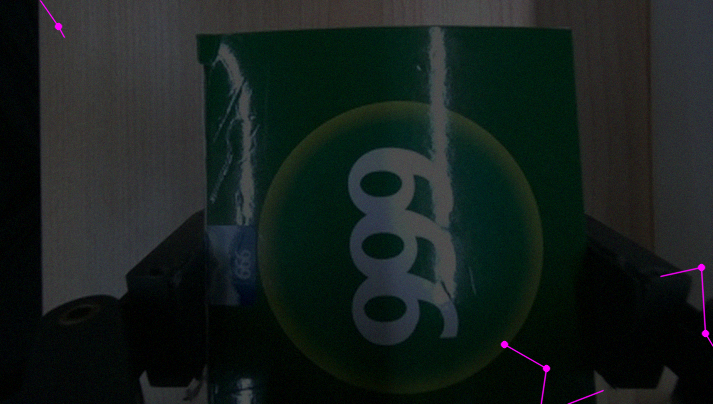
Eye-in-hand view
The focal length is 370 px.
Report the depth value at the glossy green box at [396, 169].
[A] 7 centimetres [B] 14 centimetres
A
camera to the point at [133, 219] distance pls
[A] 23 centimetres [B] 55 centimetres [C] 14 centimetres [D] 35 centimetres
C
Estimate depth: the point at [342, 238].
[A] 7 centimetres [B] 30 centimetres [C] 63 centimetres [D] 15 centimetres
A
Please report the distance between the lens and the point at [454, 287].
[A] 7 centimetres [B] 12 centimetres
A
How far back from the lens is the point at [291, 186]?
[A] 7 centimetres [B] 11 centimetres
A
